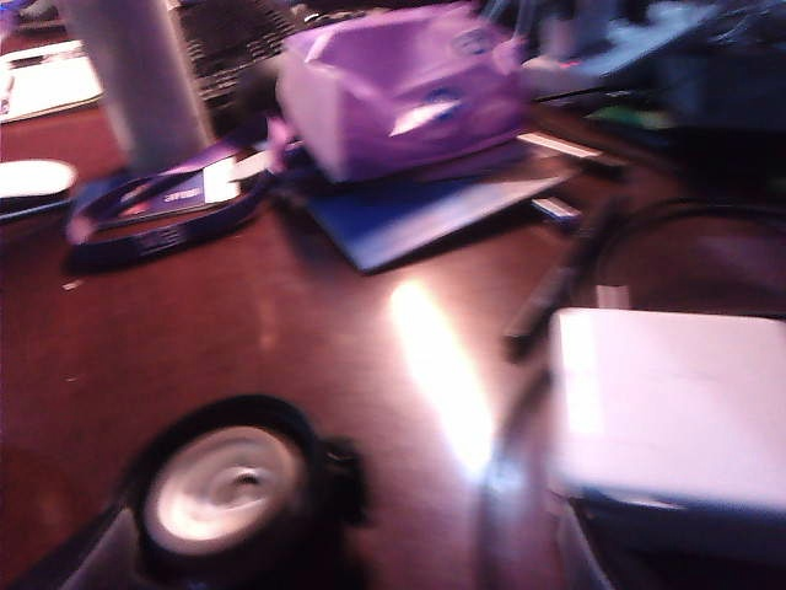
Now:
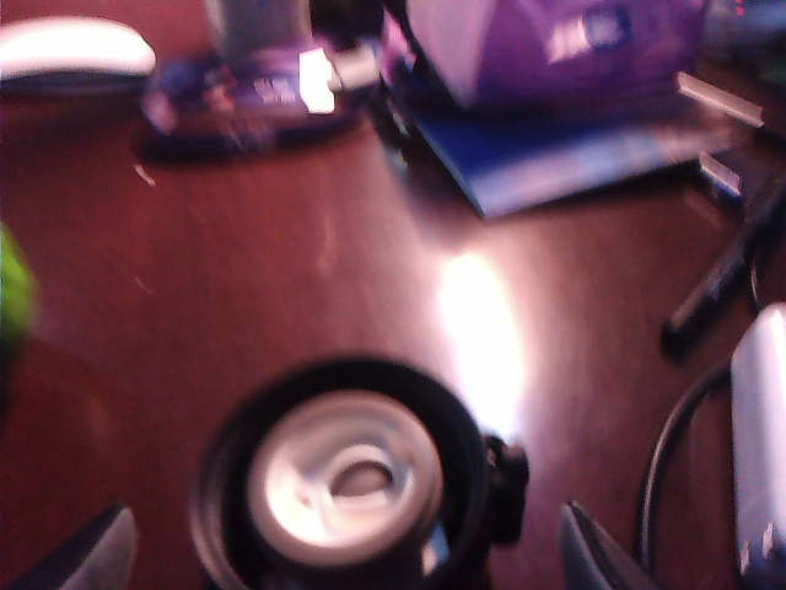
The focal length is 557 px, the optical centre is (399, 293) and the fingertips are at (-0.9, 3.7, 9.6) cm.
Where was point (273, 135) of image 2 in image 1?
[178, 230]
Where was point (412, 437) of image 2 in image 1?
[273, 452]
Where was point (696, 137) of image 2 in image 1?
[534, 178]
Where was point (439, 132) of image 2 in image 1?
[321, 206]
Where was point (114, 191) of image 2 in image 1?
[46, 301]
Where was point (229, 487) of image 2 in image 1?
[132, 518]
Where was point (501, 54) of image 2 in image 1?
[355, 134]
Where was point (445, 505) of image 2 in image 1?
[300, 498]
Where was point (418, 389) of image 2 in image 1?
[279, 415]
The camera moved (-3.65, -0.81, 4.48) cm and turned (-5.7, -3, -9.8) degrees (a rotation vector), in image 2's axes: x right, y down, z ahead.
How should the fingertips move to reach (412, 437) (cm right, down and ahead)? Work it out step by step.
Match in image 1: (273, 452)
Lens distortion: small
Corrected for the turn = (273, 452) rotated by (5.7, 3, 9.8) degrees = (286, 372)
Parallax in x = 286 - 412 = -126 px
Pixels from centre = 286 - 399 = -113 px
Depth = (focal length * move right - pixels from centre * move ahead) / parallax = (557 * (-3.65) - (-113) * 4.48) / (-126) = (-2033.05 - (-506.24)) / (-126) = -1526.81 / (-126) = 12.1 cm
Right of the camera = (x - centre x) * depth / focal length = (412 - 399) * 12.1 / 557 = 0.3 cm
Down from the camera = (y - centre y) * depth / focal length = (437 - 293) * 12.1 / 557 = 3.1 cm
Offset = (right, down, depth) - fingertips = (0.3, 3.1, 12.1) - (-0.9, 3.7, 9.6) = (1.2, -0.6, 2.5) cm
Between the fingers? no
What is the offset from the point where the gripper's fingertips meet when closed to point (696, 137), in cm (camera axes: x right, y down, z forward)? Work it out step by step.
Match in image 1: (534, 178)
Lens distortion: small
Corrected for the turn = (534, 178) rotated by (5.7, 3, 9.8) degrees = (592, 145)
Parallax in x = 592 - 696 = -104 px
Pixels from centre = 592 - 399 = 193 px
Depth = (focal length * move right - pixels from centre * move ahead) / parallax = (557 * (-3.65) - 193 * 4.48) / (-104) = (-2033.05 - 864.64) / (-104) = -2897.69 / (-104) = 27.9 cm
Right of the camera = (x - centre x) * depth / focal length = (696 - 399) * 27.9 / 557 = 14.9 cm
Down from the camera = (y - centre y) * depth / focal length = (137 - 293) * 27.9 / 557 = -7.8 cm
Offset = (right, down, depth) - fingertips = (14.9, -7.8, 27.9) - (-0.9, 3.7, 9.6) = (15.8, -11.5, 18.3) cm
Between the fingers? no
